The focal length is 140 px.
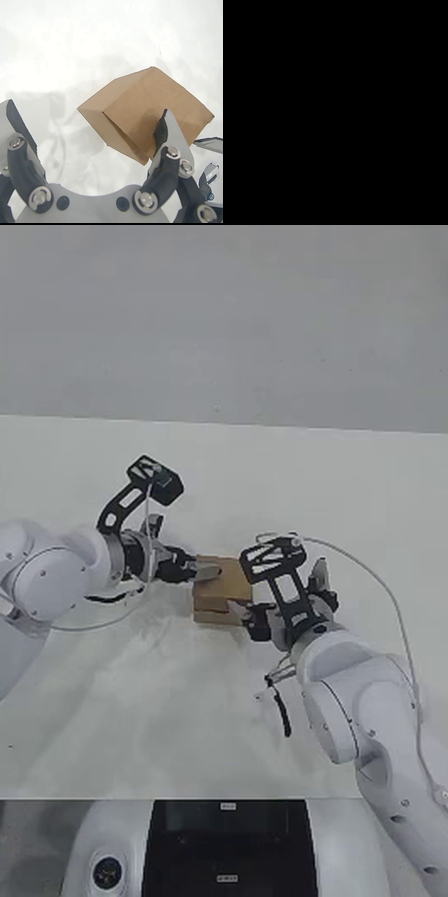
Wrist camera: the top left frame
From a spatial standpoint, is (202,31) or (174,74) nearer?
(174,74)

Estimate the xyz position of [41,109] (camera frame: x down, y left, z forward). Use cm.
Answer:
(-0.3, 9.1, 17.1)

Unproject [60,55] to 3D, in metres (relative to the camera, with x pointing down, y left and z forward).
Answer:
(-0.076, 0.069, 0.180)

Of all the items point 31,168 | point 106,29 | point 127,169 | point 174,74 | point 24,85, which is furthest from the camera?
point 174,74

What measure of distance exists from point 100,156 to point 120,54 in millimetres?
166

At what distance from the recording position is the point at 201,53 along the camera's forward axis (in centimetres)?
34.6

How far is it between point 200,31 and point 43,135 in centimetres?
41.2

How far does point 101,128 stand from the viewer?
17.1cm

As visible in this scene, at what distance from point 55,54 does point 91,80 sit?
0.06 metres

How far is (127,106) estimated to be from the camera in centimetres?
13.1

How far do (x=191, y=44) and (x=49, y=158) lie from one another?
0.37 metres

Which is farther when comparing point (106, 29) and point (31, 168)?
point (106, 29)

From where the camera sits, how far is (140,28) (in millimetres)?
248

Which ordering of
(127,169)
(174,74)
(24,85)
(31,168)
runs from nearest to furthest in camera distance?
1. (31,168)
2. (24,85)
3. (127,169)
4. (174,74)

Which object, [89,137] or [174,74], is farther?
[174,74]

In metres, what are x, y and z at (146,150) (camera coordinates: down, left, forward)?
(0.034, -0.031, 0.128)

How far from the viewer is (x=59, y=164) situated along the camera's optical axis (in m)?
0.19

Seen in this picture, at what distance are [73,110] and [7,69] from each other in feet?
0.32

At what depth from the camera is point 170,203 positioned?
310 millimetres

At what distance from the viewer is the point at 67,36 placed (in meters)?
0.18

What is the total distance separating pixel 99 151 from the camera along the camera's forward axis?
21.7cm

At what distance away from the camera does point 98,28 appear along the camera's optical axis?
207 millimetres

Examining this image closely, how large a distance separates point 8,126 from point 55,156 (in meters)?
0.13
